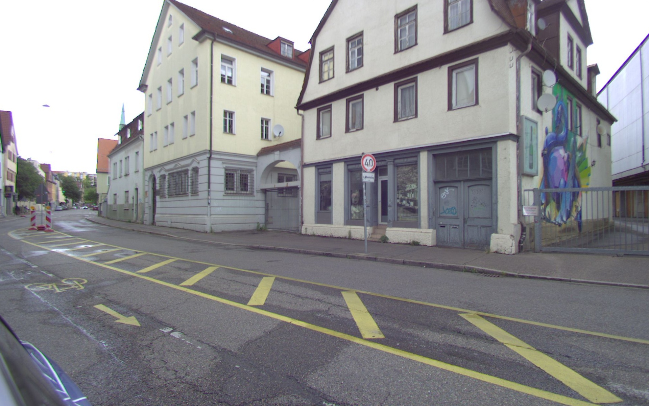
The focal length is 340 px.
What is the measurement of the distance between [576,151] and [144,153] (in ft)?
94.1

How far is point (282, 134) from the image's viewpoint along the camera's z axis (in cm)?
2150

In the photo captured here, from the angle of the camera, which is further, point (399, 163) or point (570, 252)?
point (399, 163)

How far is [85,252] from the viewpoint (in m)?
11.2

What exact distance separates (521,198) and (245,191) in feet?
48.6

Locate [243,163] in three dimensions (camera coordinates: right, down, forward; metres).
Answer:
(-4.64, -2.23, 20.50)

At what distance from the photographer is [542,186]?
40.2 ft

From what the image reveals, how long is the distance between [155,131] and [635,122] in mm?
44033

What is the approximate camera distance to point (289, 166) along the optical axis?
22551 millimetres

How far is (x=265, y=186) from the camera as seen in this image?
20.3m

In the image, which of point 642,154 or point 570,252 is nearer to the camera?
point 570,252

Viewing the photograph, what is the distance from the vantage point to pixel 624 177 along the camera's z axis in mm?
36783

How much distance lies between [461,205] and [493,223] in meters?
1.20

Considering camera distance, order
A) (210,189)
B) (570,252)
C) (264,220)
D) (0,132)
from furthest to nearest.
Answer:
(0,132), (264,220), (210,189), (570,252)

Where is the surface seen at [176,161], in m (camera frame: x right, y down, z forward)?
(-9.37, -2.57, 22.17)

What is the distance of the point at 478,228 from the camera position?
1139 cm

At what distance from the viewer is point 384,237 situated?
532 inches

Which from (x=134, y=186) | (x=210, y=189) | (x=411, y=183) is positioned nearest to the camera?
(x=411, y=183)

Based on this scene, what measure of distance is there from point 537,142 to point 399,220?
5455 mm

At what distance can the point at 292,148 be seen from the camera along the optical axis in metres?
18.4

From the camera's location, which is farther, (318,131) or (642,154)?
(642,154)

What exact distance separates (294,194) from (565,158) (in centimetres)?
1517

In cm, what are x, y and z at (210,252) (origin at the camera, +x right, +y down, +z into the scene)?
(-382, 171, 1180)
